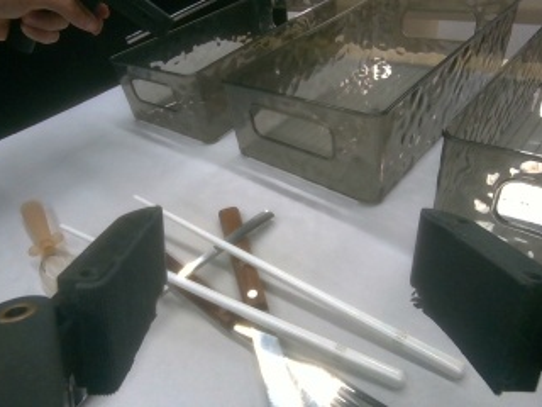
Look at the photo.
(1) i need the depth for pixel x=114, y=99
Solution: About 52.4 centimetres from the camera.
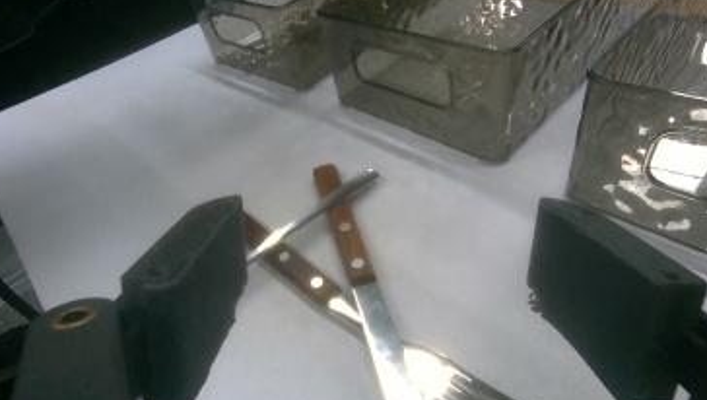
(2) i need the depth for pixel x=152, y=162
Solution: About 33.6 centimetres from the camera.
